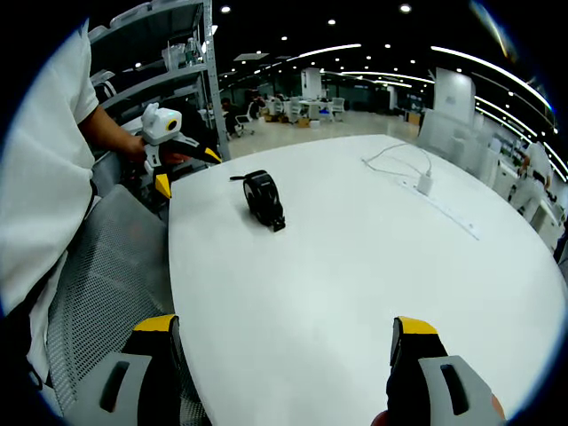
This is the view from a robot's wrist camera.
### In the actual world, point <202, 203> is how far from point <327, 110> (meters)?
Around 4.189m, point to point.

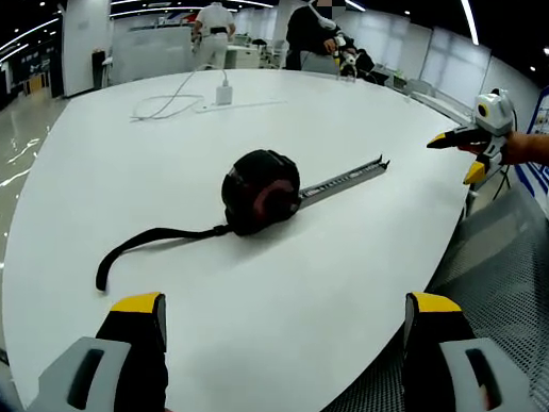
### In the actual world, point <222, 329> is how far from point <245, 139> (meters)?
Around 0.346m, point to point.

